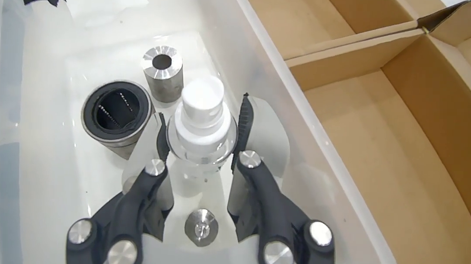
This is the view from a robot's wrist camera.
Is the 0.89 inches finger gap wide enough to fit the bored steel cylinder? nope
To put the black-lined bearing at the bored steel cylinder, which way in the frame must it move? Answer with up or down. up
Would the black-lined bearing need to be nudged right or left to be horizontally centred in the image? right
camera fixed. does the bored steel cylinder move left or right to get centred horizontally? right
